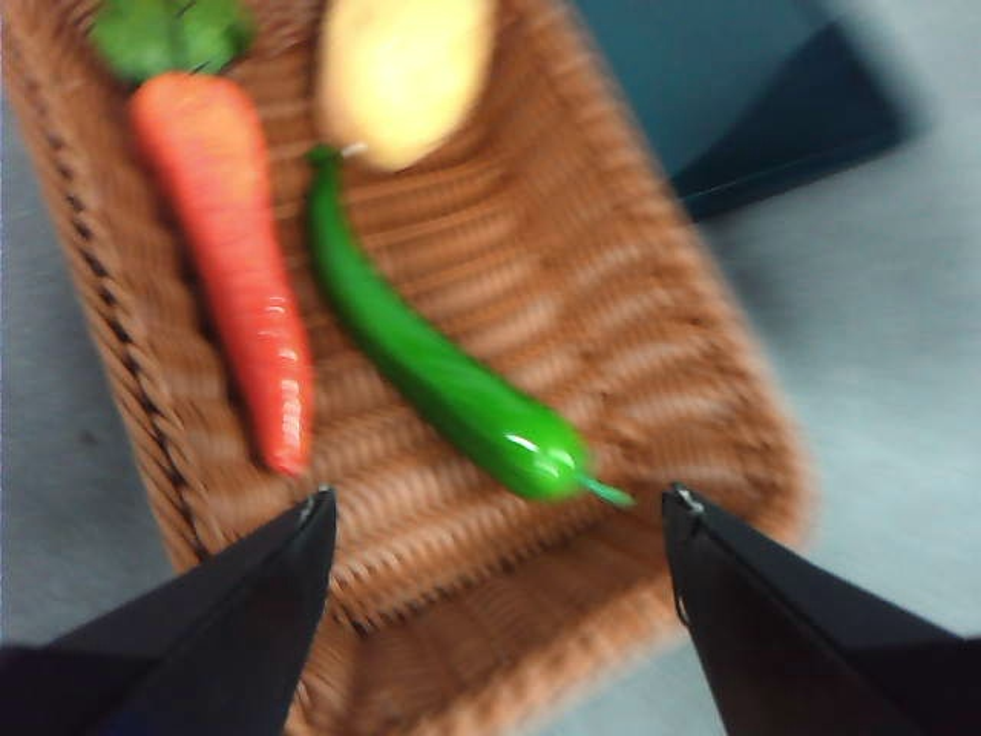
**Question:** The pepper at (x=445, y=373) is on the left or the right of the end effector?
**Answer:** Hmm, left.

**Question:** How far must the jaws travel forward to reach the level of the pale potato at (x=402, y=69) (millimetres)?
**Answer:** Something like 150 mm.

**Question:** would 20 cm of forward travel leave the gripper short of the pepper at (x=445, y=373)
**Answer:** nope

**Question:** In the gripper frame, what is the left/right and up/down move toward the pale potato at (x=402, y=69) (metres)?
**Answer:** The in-plane displacement from the gripper axis to the pale potato at (x=402, y=69) amounts to 0.035 m left and 0.084 m up.

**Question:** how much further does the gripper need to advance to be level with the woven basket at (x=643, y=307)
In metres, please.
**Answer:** Roughly 0.139 m ahead of the tips.

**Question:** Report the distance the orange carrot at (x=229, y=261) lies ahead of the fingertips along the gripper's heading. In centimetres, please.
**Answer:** 11.5 cm from the fingertips.

